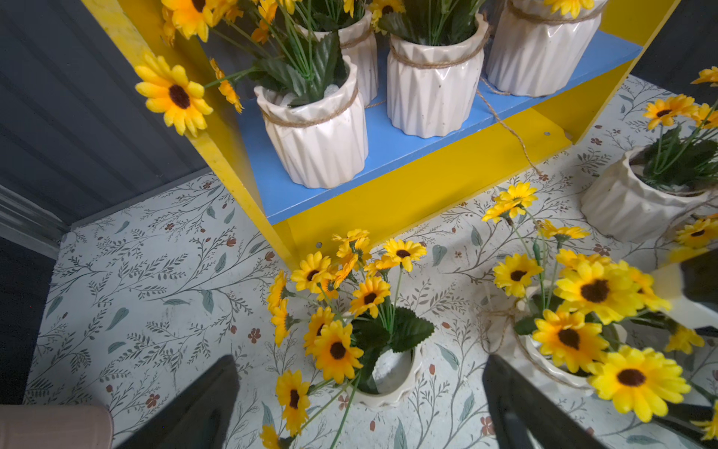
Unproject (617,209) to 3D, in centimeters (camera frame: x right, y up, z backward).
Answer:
(32.0, 1.7, -31.1)

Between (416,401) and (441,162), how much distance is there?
32.3 centimetres

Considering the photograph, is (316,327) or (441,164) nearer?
(316,327)

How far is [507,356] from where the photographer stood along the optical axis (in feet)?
0.857

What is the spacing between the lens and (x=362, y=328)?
0.241 meters

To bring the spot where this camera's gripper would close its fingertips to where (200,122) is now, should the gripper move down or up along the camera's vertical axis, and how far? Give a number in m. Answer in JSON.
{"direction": "up", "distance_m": 0.102}

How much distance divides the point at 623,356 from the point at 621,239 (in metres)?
0.261

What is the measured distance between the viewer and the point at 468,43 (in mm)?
205

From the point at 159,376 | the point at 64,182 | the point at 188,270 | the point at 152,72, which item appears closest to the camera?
the point at 152,72

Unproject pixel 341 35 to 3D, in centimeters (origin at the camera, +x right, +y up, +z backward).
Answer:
(-1.6, 17.0, -24.1)

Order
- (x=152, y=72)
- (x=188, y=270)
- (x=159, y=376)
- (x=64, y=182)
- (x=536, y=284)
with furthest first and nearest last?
(x=64, y=182)
(x=188, y=270)
(x=159, y=376)
(x=536, y=284)
(x=152, y=72)

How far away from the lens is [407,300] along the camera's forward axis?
322mm

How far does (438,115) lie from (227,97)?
0.185 meters

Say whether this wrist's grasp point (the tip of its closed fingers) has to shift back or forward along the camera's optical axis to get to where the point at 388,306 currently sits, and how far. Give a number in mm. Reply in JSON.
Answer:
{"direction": "forward", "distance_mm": 125}

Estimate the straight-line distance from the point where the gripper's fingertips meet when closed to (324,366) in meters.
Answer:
0.100

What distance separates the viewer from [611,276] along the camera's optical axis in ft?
0.539

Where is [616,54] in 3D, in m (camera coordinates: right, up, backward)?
(0.317, 0.196, -0.310)

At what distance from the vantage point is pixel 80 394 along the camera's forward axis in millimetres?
305

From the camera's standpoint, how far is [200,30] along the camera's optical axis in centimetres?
13.9

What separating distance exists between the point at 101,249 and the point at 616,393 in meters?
0.647

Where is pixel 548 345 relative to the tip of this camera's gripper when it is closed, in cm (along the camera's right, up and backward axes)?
(13.0, -2.8, -7.7)

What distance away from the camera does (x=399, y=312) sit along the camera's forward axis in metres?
0.231

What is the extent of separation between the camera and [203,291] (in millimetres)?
359

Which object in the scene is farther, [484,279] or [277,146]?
[484,279]

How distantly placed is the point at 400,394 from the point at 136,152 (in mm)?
564

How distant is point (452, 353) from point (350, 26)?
1.117ft

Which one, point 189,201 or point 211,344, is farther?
point 189,201
